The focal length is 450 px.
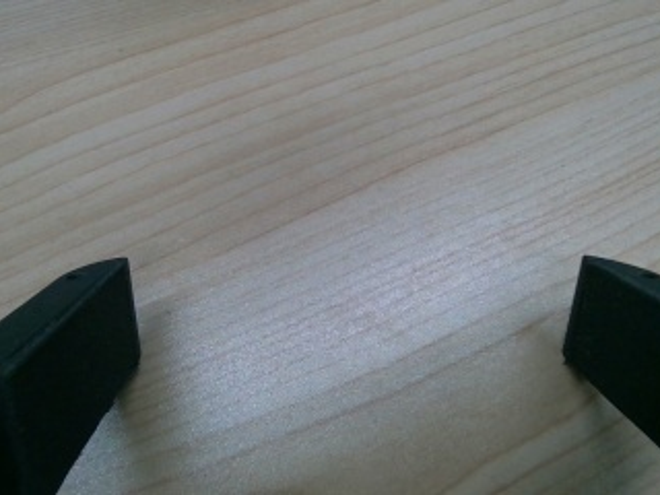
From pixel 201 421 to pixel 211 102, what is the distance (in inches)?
4.04

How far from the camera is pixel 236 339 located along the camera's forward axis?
11.6cm

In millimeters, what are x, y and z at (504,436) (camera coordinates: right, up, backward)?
(41, -45, -109)

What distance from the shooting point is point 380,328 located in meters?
0.119

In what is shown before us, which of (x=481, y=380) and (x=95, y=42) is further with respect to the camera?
(x=95, y=42)

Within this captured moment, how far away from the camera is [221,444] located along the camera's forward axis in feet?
0.344

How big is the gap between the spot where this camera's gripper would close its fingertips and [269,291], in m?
0.021

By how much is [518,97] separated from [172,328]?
13.4 centimetres

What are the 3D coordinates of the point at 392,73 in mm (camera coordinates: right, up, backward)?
(22, 61, -159)

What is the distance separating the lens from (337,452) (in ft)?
0.346

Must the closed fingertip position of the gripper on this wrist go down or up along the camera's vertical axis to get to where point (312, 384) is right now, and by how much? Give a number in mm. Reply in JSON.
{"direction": "down", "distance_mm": 27}

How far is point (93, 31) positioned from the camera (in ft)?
0.544

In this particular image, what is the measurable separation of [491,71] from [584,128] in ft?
0.120

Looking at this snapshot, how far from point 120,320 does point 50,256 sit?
0.062 meters

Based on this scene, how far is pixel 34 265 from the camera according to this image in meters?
0.123

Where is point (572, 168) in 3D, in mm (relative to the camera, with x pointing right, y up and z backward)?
(75, 25, -144)

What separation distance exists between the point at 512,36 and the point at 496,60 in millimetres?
15

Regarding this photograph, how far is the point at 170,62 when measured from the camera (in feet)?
0.520

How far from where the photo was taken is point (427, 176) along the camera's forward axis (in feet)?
0.459

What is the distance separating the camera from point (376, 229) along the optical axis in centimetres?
13.1

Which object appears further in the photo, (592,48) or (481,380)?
(592,48)

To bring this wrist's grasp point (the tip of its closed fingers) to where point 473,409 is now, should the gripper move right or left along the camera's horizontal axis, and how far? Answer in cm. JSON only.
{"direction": "right", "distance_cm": 3.2}

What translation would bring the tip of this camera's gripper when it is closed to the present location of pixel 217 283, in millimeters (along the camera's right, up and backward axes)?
(-33, -2, -9)

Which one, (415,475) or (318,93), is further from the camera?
(318,93)

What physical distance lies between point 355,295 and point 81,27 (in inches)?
5.90
